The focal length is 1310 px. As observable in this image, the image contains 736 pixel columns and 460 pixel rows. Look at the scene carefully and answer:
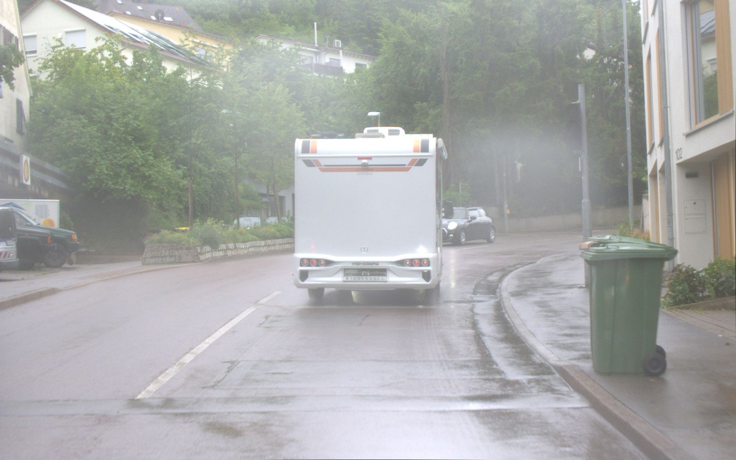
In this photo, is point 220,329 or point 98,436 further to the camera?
point 220,329

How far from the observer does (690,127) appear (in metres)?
23.5

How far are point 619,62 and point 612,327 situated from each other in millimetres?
60611

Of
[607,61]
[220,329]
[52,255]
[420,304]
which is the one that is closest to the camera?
[220,329]

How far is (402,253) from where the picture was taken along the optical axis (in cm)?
1988

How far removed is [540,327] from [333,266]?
466cm

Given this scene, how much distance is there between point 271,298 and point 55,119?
132 feet

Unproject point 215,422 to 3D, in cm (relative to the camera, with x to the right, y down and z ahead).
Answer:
(-108, 141, 948)

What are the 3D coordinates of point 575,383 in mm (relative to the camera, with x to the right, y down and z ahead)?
(1768, 1322, 11073)

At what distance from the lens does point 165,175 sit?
55.4m

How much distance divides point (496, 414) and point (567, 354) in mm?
3481

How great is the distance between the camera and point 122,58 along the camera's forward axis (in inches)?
2681

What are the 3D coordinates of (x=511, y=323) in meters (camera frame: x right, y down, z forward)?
(1.91, 1.28, 17.20)

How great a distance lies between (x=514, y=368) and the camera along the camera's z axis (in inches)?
496

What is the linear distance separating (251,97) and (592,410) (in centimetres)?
2932

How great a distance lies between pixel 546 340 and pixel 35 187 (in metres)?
36.4

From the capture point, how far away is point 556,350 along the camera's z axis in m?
13.5

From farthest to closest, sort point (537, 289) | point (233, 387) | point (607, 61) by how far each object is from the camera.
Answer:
point (607, 61), point (537, 289), point (233, 387)

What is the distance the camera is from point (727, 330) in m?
14.7

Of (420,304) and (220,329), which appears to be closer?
(220,329)

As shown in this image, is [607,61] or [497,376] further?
[607,61]

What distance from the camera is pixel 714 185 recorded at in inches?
934

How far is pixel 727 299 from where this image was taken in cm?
1777
